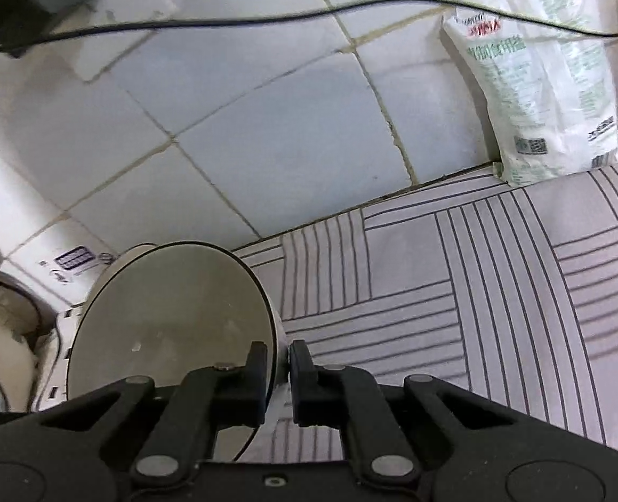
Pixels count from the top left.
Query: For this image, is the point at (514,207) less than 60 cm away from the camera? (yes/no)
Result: Yes
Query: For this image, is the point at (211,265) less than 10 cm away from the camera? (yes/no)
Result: No
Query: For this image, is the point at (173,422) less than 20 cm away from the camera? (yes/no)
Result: Yes
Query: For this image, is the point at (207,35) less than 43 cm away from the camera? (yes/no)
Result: Yes
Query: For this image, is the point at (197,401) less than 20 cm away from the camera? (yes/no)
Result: Yes
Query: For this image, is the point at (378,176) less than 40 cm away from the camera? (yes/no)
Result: Yes
